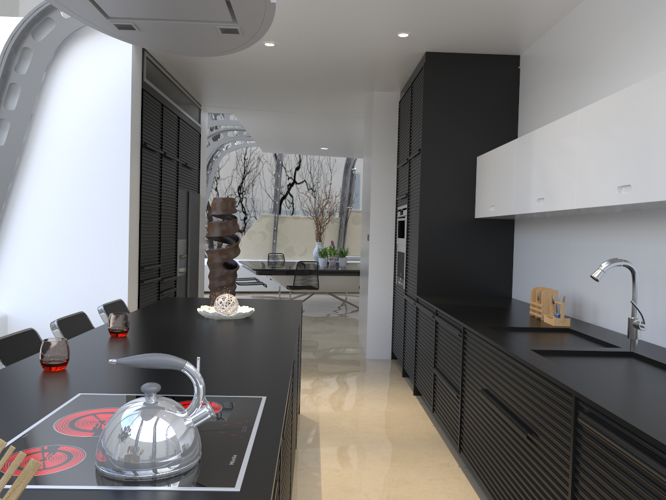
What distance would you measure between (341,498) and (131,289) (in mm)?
2695

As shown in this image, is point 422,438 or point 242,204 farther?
point 242,204

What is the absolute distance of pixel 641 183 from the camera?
240cm

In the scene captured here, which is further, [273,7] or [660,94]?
[660,94]

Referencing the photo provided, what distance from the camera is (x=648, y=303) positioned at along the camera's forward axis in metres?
2.92

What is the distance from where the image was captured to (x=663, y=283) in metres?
2.80

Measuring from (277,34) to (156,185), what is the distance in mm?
1873

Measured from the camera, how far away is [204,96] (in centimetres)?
668

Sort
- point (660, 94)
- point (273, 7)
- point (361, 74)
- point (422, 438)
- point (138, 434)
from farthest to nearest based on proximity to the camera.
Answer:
point (361, 74), point (422, 438), point (660, 94), point (273, 7), point (138, 434)

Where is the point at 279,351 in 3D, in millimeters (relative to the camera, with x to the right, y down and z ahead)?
(-225, 427, 2419)

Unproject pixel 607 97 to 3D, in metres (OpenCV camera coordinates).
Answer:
(1.29, -0.71, 2.70)

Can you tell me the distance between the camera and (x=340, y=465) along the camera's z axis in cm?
339

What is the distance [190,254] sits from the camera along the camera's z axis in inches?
266

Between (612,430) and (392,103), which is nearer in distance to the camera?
(612,430)

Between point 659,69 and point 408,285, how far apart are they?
2.93 meters

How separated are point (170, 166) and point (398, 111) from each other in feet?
8.14

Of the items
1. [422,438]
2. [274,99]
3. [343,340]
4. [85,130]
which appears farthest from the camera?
[343,340]

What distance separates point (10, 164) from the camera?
4.59 meters

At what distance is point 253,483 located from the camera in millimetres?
1150

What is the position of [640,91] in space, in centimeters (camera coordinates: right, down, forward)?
(130, -67, 243)

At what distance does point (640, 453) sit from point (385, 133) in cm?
505

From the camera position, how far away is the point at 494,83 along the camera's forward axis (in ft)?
15.9

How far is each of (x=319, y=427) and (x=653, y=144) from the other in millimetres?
2764
